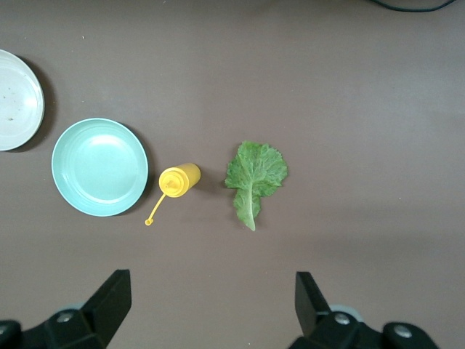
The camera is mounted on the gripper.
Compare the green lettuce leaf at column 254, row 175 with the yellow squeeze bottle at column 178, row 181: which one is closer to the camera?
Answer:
yellow squeeze bottle
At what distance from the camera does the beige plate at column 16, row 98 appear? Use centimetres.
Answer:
56.4
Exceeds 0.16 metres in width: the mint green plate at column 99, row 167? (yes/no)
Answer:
yes
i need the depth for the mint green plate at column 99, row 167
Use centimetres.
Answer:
58.0
